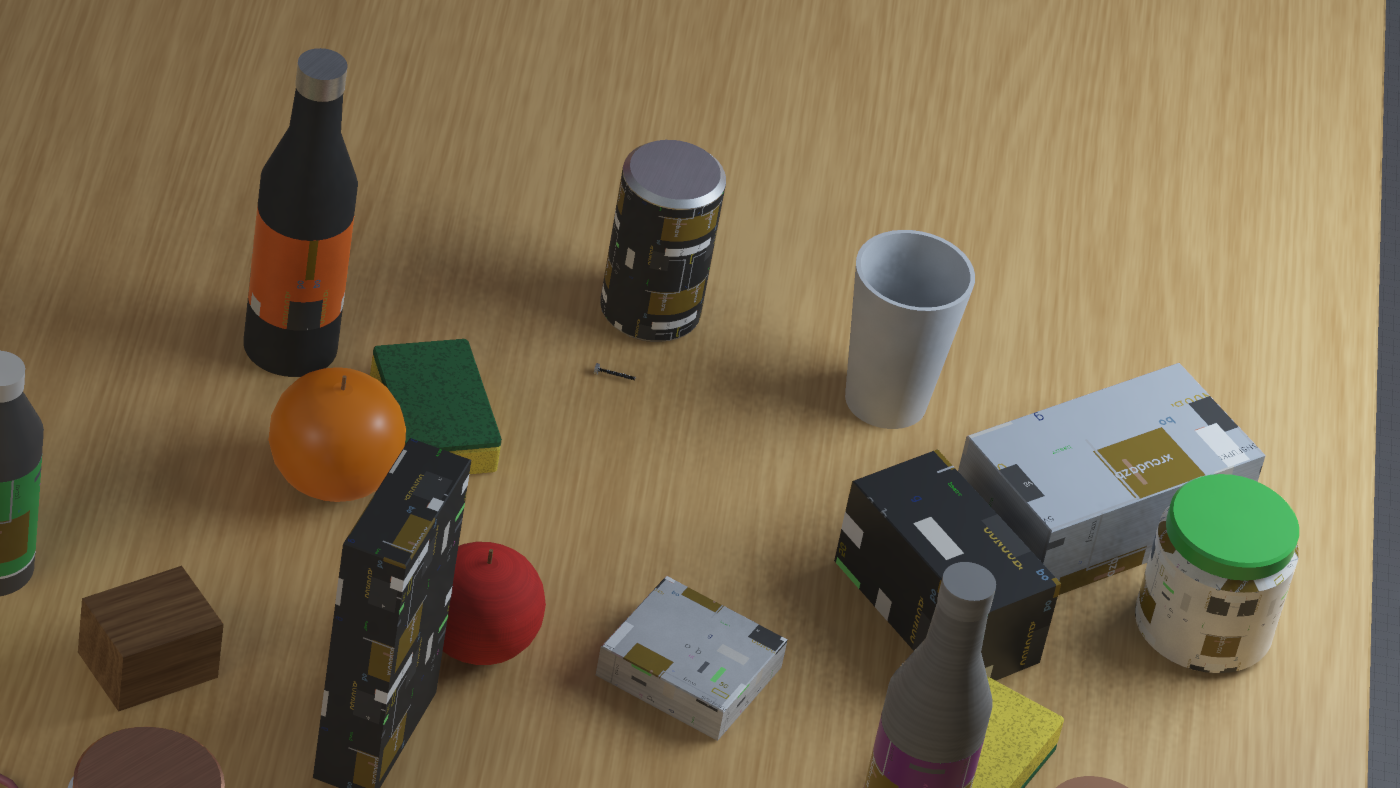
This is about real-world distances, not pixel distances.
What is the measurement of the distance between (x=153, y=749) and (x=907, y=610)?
53.7cm

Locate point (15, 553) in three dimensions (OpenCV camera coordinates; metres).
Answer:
(-0.404, 0.094, 2.905)

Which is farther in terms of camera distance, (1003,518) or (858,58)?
(858,58)

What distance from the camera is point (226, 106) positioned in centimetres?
328.1

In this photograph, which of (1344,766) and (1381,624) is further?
(1381,624)

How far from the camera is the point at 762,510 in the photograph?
3070 mm

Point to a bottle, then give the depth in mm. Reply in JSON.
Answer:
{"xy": [303, 229], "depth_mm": 3015}

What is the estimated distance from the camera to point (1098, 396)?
3.094m

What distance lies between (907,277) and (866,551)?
211 mm

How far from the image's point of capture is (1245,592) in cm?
296.6

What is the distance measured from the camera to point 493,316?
10.389 ft

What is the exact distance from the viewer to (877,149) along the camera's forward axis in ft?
10.973

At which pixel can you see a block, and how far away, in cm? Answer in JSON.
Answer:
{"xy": [150, 638], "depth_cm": 285.2}

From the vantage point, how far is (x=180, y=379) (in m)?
3.083

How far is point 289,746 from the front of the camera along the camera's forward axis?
2869mm

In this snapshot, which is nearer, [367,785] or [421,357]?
[367,785]

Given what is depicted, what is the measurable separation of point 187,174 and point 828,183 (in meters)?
0.431

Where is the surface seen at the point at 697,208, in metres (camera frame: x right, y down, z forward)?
(-0.002, -0.117, 3.092)

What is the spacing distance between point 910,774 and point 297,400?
46.5 centimetres
